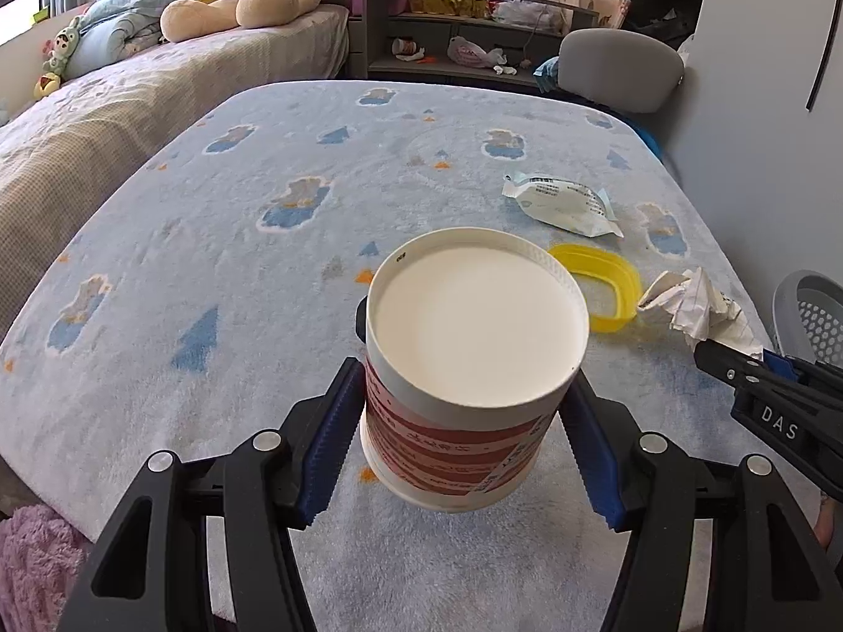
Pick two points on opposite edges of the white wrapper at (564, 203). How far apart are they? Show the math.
Real size ≈ 4.1 cm
Edges: (558, 227), (571, 181)
Size in pixels = √((571 − 558)² + (227 − 181)²) = 48 px
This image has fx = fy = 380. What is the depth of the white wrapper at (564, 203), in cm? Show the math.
Distance = focal length × real size / size in pixels = 380 × 4.1 / 48 = 32.5 cm
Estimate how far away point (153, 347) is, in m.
0.19
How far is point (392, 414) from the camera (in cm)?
9.4
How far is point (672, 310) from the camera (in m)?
0.19
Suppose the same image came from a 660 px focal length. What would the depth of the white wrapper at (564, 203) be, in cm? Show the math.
Distance = focal length × real size / size in pixels = 660 × 4.1 / 48 = 56.4 cm
